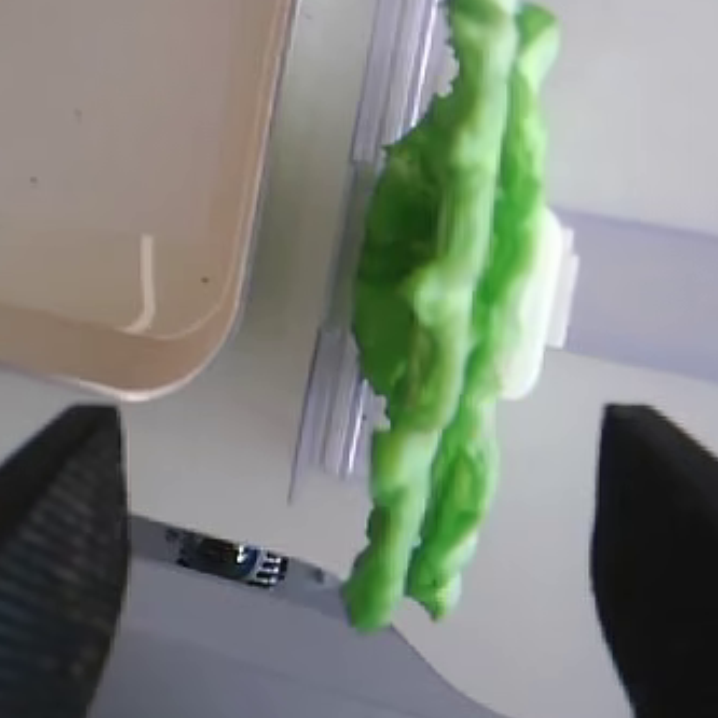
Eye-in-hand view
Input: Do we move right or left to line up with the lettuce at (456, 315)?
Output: right
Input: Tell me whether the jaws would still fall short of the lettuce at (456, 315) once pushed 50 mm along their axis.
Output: nope
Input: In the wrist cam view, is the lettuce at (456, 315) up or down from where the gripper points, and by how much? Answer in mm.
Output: up: 10 mm
